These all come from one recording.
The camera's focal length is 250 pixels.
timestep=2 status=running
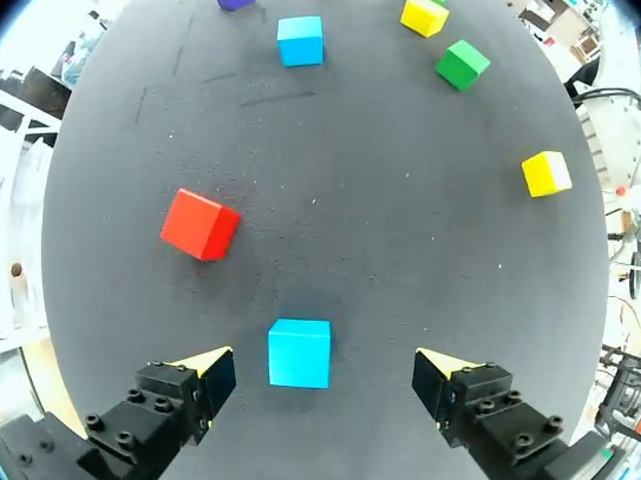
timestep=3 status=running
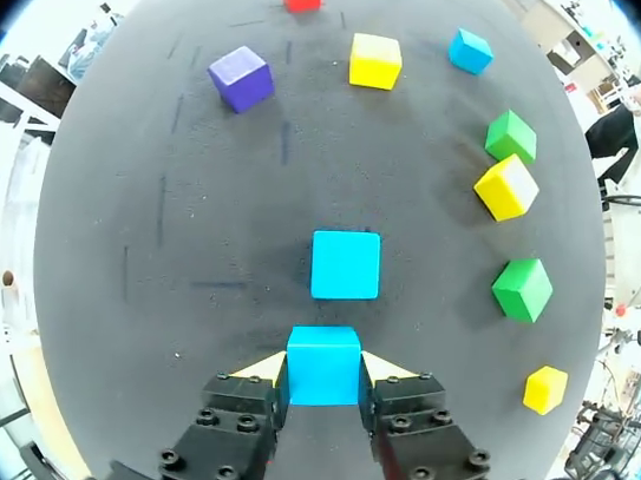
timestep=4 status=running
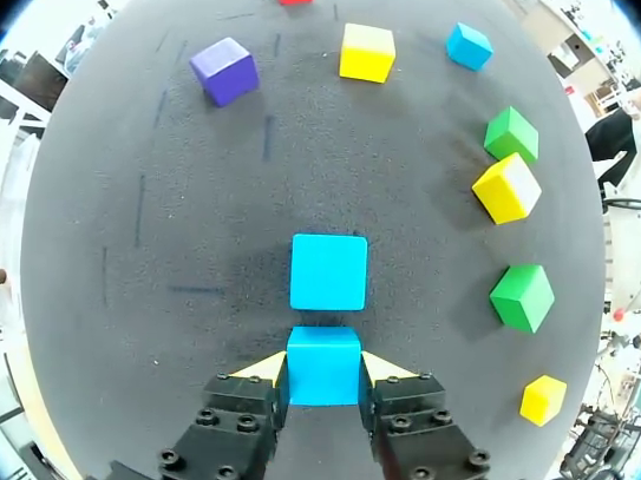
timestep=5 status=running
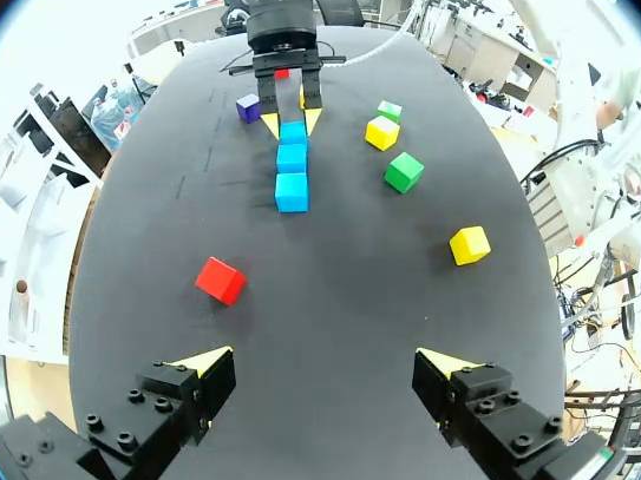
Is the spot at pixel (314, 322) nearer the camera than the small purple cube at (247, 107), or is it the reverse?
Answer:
spot at pixel (314, 322)
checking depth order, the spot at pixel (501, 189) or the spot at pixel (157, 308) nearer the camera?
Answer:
spot at pixel (157, 308)
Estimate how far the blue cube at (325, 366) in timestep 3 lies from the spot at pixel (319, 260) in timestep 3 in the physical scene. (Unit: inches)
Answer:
1.8
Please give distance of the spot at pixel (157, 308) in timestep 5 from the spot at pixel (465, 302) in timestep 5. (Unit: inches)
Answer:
12.8
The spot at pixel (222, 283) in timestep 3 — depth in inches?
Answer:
5.3
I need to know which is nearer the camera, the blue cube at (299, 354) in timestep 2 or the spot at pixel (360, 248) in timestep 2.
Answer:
blue cube at (299, 354) in timestep 2
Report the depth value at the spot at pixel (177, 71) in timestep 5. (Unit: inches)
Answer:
17.7
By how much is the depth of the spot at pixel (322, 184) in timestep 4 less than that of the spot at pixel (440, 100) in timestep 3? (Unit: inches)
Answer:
0.9
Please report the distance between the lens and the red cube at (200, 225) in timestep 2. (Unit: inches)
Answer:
4.6
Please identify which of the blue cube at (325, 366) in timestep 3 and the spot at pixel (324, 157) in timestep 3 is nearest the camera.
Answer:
blue cube at (325, 366) in timestep 3
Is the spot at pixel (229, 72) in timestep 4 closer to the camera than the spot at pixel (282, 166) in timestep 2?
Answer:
yes
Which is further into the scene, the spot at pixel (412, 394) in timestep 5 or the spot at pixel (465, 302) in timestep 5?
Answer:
spot at pixel (465, 302) in timestep 5
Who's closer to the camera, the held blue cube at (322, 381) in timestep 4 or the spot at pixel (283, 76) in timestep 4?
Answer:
held blue cube at (322, 381) in timestep 4
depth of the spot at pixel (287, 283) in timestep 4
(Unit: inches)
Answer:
4.9
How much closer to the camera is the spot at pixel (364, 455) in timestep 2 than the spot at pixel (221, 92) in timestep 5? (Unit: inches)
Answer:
9.6
